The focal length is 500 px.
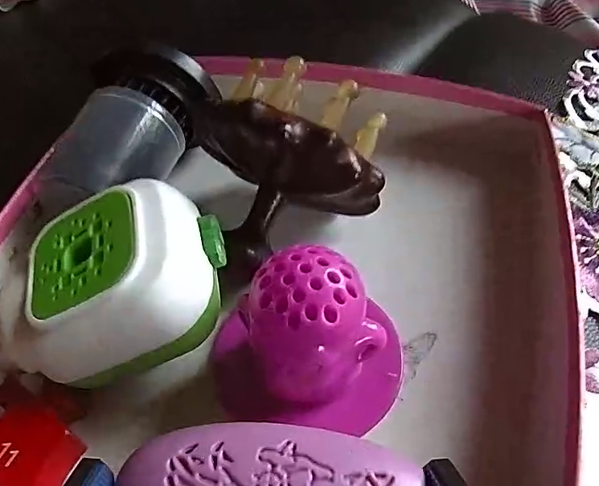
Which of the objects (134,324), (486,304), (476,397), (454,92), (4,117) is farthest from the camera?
(4,117)

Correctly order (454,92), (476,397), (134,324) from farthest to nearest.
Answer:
(454,92)
(476,397)
(134,324)

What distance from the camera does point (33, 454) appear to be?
112 mm

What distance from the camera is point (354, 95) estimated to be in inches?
5.60

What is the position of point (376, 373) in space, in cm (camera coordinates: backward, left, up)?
(-13.9, -2.3, -3.7)

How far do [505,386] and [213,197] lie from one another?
0.13 metres

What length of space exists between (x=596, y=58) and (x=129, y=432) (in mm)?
354

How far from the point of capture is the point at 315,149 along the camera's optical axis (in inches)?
5.24

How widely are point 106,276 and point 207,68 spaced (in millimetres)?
132

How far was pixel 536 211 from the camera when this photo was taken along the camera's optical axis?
0.17 m

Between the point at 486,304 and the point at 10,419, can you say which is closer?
the point at 10,419

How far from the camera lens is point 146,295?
0.362ft

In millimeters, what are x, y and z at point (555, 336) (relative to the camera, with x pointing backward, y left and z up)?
(-126, -74, -24)

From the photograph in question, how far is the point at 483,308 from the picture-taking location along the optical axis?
15.4 cm

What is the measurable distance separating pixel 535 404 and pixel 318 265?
0.08m

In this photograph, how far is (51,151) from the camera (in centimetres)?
17.3

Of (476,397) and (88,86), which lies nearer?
(476,397)

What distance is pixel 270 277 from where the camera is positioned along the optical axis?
0.12 meters

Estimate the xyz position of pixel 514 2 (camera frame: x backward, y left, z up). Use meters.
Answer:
(-0.427, -0.218, 0.252)

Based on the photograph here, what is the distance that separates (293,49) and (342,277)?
0.695 feet

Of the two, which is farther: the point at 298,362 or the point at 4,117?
the point at 4,117

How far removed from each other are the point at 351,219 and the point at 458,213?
0.04m

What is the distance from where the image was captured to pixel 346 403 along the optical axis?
0.13 meters
